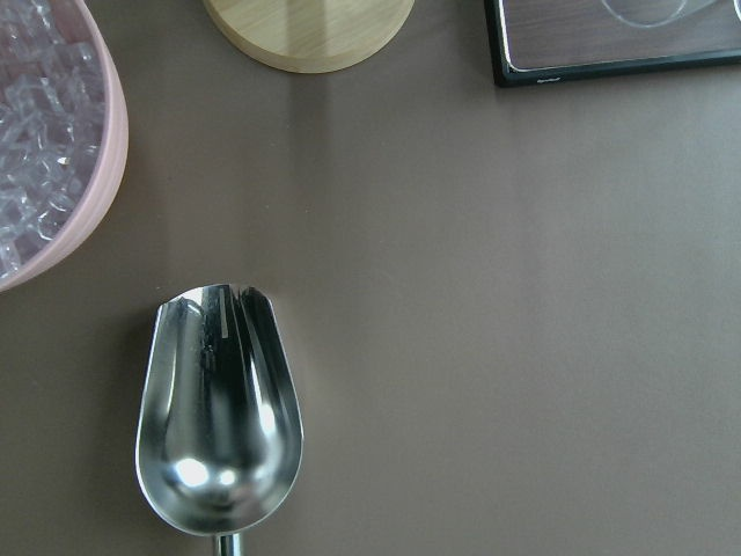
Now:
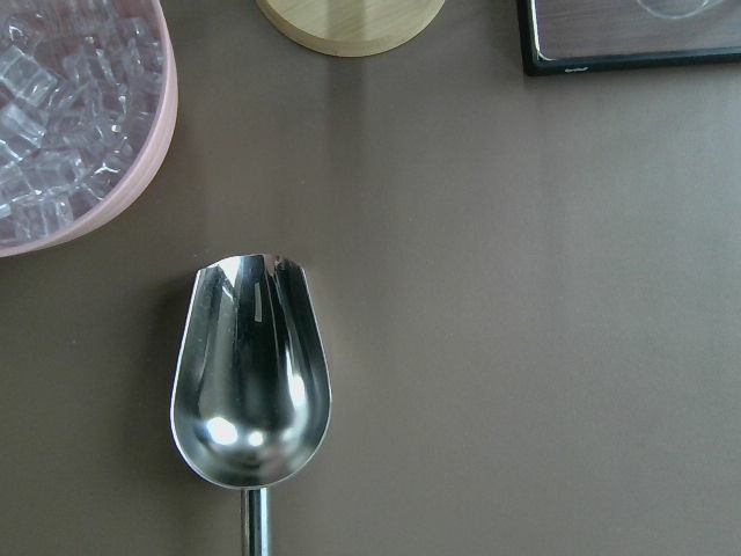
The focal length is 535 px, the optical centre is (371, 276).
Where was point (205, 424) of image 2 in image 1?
[173, 466]
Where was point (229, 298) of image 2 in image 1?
[195, 331]
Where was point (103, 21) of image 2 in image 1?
[45, 47]
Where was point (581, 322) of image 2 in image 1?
[561, 341]
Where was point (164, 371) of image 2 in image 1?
[131, 408]
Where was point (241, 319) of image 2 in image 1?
[208, 352]
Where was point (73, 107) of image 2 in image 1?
[18, 140]
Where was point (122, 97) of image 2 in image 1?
[70, 128]
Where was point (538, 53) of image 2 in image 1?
[509, 65]
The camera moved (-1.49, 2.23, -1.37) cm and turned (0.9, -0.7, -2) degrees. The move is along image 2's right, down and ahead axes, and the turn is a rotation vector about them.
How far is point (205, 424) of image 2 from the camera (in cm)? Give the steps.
Same point in image 1: (173, 466)
Lens distortion: small
Corrected for the turn = (173, 466) rotated by (-0.9, 0.7, 2) degrees = (173, 468)
Parallax in y = 468 − 424 = 44 px
Pixels from centre = 468 − 276 = 192 px
Depth = (focal length × move down − pixels from centre × move ahead) ÷ parallax = (535 × 2.23 − 192 × (-1.37)) ÷ 44 = (1193.05 − (-263.04)) ÷ 44 = 1456.09 ÷ 44 = 33.1 cm
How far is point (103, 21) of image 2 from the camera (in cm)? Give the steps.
Same point in image 1: (45, 47)
Lens distortion: small
Corrected for the turn = (45, 47) rotated by (-0.9, 0.7, 2) degrees = (64, 48)
Parallax in x = 64 − 103 = -39 px
Pixels from centre = 64 − 371 = -307 px
Depth = (focal length × move right − pixels from centre × move ahead) ÷ parallax = (535 × (-1.49) − (-307) × (-1.37)) ÷ (-39) = (-797.15 − 420.59) ÷ (-39) = -1217.74 ÷ (-39) = 31.2 cm
